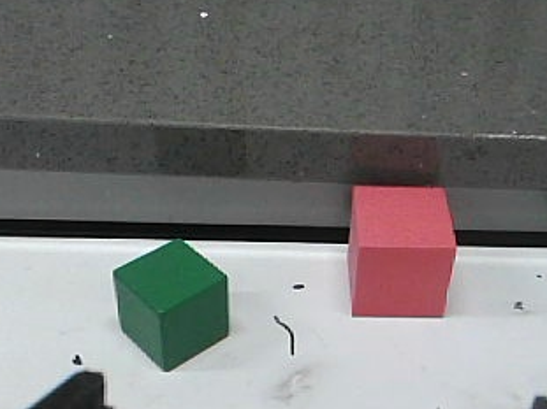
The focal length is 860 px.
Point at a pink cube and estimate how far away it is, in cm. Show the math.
Position in the image: (401, 230)
Edge pixels: (401, 188), (401, 315)
Apparent span = 315 - 188 = 127 px
True span ≈ 8.0 cm
Distance from the camera = focal length · true span / apparent span = 860 · 8.0 / 127 = 54.2 cm
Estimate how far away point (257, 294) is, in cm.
55.8
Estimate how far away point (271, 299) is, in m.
0.554
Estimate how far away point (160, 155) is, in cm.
54.9
